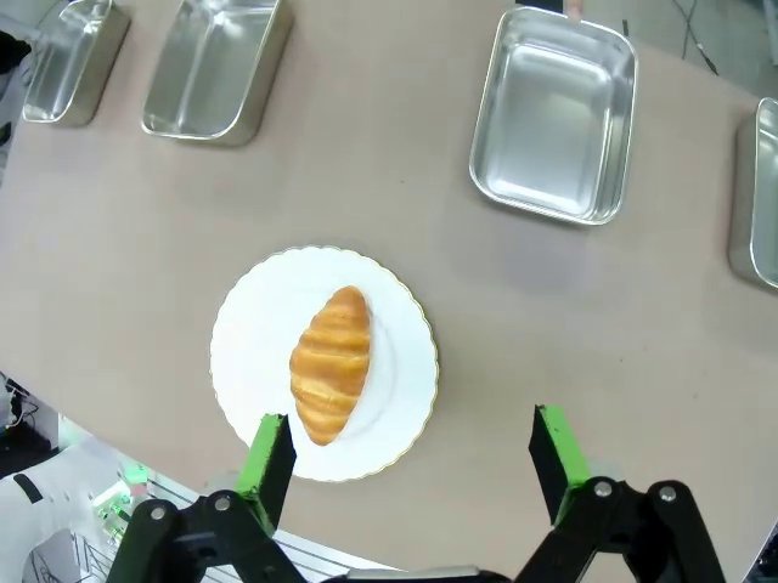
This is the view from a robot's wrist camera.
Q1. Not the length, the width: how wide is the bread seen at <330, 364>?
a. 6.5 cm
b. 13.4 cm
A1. a

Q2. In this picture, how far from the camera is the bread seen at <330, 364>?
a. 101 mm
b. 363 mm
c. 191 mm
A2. b

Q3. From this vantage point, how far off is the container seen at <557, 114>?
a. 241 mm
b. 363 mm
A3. b

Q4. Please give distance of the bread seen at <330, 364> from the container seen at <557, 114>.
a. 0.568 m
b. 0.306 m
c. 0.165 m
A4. b

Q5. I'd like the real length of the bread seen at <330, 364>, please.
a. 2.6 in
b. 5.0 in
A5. b

